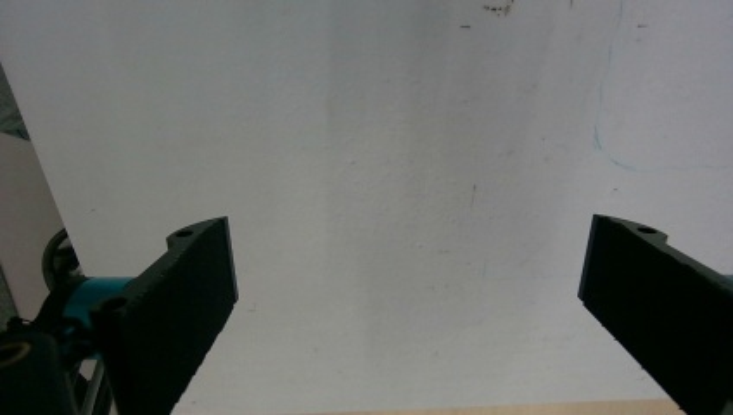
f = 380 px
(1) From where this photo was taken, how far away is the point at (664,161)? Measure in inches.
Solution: 8.2 in.
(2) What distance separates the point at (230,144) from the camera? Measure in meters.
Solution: 0.198 m.
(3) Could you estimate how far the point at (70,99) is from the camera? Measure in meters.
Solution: 0.187 m.
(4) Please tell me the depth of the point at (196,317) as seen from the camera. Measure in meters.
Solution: 0.079 m.
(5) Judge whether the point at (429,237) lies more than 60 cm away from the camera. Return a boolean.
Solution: False
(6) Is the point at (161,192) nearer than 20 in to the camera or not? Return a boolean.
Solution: True
